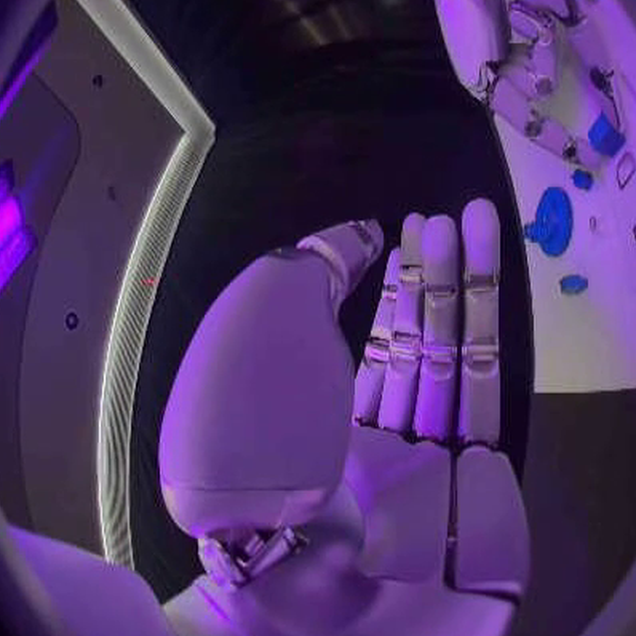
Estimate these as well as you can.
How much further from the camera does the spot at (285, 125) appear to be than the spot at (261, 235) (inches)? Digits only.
6
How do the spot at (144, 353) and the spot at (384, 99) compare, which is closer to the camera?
spot at (384, 99)
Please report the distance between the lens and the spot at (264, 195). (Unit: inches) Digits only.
40
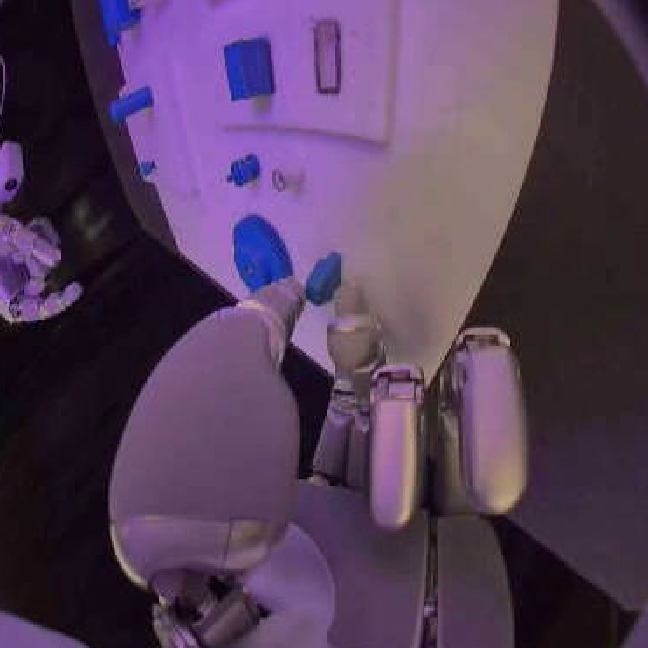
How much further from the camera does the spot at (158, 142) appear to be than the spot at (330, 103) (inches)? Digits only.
4
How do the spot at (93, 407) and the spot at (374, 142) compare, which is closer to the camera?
spot at (374, 142)
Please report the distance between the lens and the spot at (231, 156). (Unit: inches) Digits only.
6
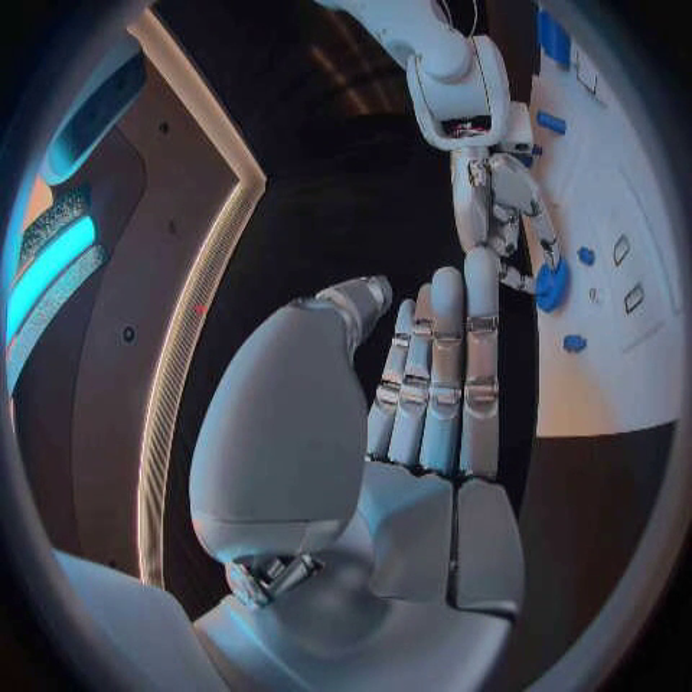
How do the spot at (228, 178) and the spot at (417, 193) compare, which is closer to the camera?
spot at (417, 193)
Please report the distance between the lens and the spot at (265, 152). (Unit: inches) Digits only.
55
